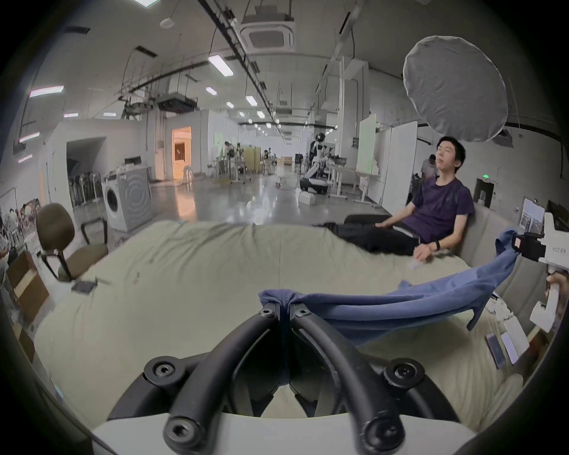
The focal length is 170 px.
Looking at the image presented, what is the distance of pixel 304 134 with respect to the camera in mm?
6272

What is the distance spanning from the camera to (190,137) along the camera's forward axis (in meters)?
5.63

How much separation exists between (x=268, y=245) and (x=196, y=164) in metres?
6.89

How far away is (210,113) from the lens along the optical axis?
17.521ft

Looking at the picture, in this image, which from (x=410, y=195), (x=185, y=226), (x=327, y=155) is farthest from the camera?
(x=327, y=155)

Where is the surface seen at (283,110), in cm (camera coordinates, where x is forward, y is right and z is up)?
(624.1, -6.0, 517.2)

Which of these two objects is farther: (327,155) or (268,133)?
(268,133)

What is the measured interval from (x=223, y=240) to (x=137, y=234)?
599 mm

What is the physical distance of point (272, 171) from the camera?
6.70 meters

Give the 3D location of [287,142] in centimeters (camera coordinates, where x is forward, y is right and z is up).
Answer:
(660.0, 11.9, 366.3)

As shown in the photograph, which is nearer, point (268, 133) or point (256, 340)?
point (256, 340)

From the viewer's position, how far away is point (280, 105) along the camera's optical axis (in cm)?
613.5

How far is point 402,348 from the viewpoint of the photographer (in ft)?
0.90

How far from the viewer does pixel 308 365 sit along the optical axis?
0.07 m

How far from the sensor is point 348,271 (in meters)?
0.61

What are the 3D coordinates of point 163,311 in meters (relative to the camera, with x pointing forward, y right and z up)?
(0.363, -0.347, -0.237)

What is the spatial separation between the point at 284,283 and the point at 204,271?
288mm

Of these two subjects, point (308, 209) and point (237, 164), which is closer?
point (308, 209)

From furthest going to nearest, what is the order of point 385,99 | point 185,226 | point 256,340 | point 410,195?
point 385,99
point 410,195
point 185,226
point 256,340

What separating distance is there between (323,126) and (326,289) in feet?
23.80

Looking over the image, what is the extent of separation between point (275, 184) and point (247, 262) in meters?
4.50

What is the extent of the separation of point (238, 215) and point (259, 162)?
463.2 cm

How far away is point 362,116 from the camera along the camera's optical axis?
4659 millimetres
